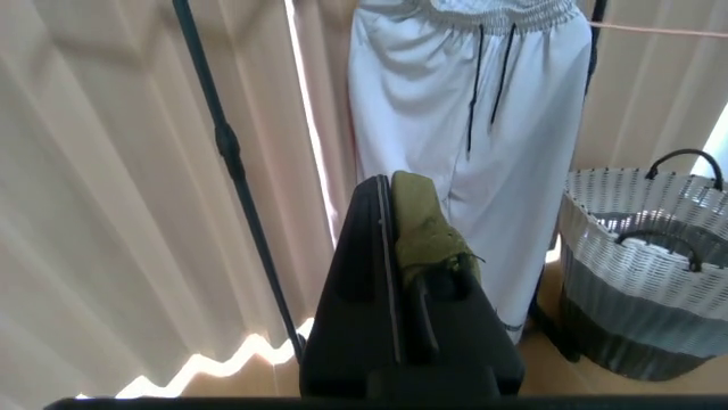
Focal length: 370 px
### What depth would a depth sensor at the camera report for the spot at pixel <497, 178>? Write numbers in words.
Sixty-eight centimetres

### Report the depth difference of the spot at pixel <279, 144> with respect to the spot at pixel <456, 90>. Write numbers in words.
Twenty centimetres

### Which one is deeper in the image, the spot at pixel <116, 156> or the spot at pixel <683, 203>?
The spot at pixel <683, 203>

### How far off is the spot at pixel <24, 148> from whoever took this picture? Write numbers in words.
Seventy-two centimetres

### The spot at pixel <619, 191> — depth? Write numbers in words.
One hundred one centimetres

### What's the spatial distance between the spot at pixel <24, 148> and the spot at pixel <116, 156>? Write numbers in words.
Seventeen centimetres

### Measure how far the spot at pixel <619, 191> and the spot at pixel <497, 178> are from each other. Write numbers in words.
Fifty-seven centimetres

